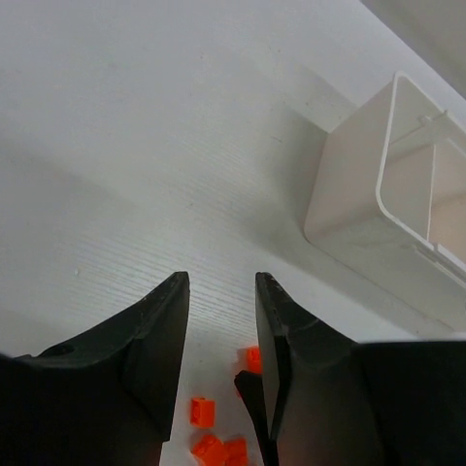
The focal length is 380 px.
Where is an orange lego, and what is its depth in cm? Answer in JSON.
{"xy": [202, 408], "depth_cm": 23.7}
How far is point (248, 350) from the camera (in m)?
0.280
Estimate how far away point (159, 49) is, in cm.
30.2
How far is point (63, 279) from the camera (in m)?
0.226
